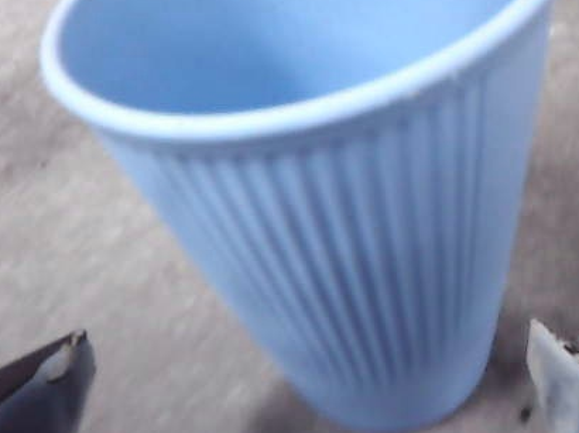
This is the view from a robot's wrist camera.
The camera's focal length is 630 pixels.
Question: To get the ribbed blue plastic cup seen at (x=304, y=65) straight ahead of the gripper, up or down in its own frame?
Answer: up

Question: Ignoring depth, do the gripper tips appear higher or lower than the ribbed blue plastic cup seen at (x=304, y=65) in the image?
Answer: lower

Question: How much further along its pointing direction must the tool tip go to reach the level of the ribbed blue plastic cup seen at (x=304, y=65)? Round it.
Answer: 4cm

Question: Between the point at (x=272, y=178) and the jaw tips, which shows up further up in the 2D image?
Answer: the point at (x=272, y=178)

